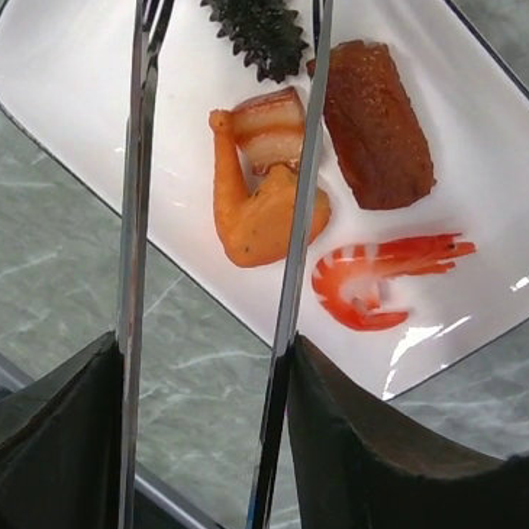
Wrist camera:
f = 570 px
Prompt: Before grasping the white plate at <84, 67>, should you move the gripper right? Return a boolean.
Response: False

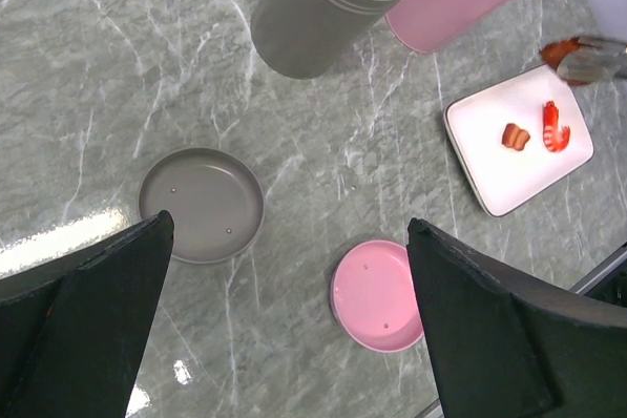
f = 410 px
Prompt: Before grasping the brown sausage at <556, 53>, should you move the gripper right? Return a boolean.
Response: True

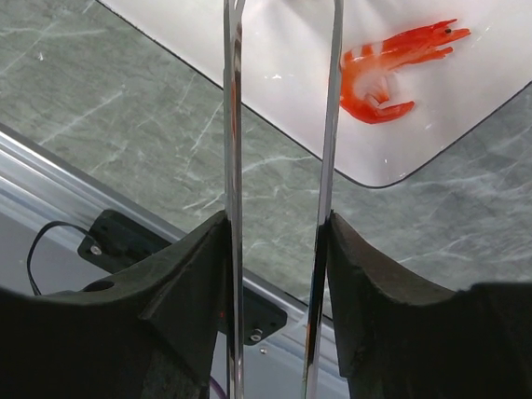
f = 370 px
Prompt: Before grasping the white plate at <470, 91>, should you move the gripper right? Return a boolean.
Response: True

